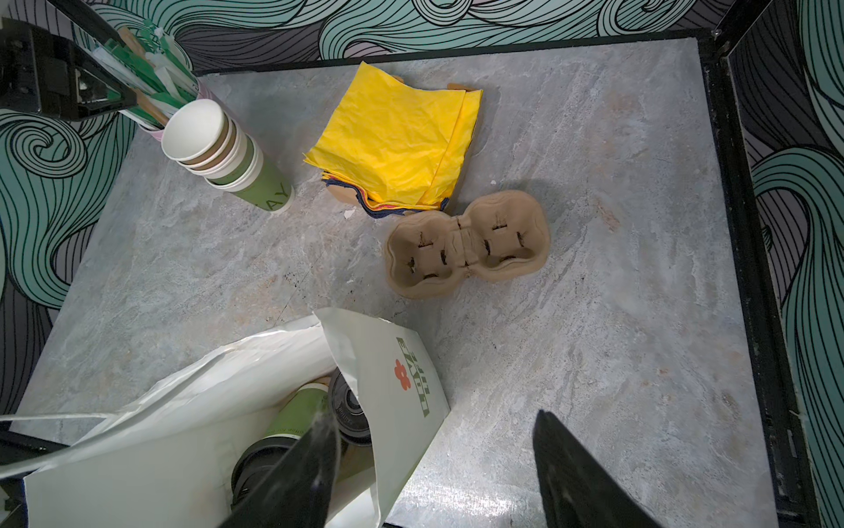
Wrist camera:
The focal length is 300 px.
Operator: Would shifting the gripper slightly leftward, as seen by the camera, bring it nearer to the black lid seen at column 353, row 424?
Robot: yes
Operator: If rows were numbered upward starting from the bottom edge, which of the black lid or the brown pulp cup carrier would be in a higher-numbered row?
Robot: the brown pulp cup carrier
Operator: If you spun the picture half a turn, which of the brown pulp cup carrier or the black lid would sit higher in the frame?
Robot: the black lid
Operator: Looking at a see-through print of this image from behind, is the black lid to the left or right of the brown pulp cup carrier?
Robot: right
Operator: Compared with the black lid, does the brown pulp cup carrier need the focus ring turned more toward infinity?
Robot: yes
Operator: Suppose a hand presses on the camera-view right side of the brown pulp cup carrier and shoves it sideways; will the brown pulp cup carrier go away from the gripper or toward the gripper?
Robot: toward the gripper
